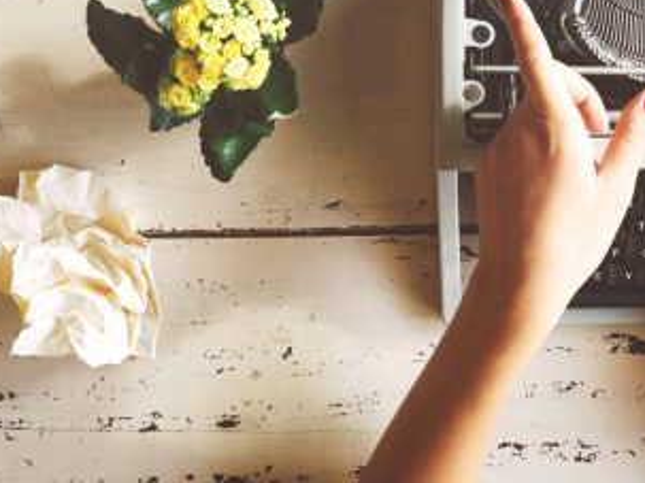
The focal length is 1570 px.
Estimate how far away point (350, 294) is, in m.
1.001
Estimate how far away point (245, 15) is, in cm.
86.4
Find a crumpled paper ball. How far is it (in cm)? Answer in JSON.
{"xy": [69, 269], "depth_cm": 94.3}
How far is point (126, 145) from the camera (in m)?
0.993
